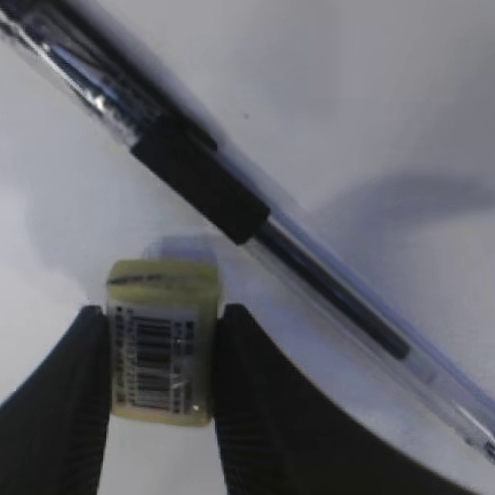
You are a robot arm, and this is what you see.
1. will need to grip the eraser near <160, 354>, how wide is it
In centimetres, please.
1.9
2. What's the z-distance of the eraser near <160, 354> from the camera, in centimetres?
10.7
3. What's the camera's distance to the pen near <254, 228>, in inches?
4.5
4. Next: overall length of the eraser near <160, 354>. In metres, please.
0.033
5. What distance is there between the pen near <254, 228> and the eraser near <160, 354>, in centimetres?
3.2
